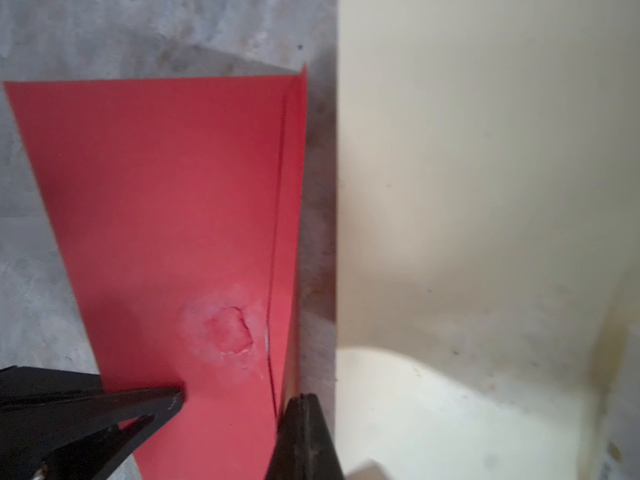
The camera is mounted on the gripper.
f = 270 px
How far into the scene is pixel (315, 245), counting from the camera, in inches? 4.7 in
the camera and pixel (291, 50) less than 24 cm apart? yes
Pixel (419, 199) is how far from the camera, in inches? 4.0 in
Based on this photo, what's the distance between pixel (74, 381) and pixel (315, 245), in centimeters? 14.0 cm
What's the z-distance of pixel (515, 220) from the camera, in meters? 0.092 m
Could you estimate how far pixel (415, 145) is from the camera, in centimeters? 9.9 cm
